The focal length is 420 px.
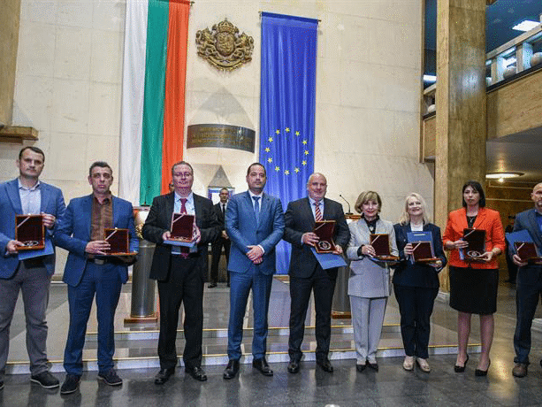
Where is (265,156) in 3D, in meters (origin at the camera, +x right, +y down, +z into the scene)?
(-0.10, -0.96, 8.58)

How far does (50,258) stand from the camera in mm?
3092

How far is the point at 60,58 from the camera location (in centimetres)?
800

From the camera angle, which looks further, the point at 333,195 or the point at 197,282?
the point at 333,195

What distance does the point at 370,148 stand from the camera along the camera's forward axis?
9.19 metres

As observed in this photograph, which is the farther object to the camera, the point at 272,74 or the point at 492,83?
the point at 272,74

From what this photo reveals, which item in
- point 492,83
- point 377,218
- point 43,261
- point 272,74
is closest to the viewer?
point 43,261

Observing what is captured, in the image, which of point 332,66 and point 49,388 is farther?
point 332,66

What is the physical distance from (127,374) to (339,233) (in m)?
2.07

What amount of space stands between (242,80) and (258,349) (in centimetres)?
639

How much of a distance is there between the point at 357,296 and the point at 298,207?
0.91 metres

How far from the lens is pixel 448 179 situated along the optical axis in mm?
6950

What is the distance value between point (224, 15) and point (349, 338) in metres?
6.95

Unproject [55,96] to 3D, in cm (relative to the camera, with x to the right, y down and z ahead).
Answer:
(-401, -198, 797)

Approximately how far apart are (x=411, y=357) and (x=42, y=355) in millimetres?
2930

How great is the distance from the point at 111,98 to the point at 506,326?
7.61m

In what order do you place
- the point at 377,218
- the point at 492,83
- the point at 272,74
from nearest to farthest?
the point at 377,218 < the point at 492,83 < the point at 272,74

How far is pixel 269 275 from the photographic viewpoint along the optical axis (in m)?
3.49

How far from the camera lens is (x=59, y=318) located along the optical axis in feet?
16.5

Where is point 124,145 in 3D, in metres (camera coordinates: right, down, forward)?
(-2.75, -1.09, 8.01)

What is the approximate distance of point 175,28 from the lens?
326 inches

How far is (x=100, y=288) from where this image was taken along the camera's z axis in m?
3.10

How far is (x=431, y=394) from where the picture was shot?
10.1 feet
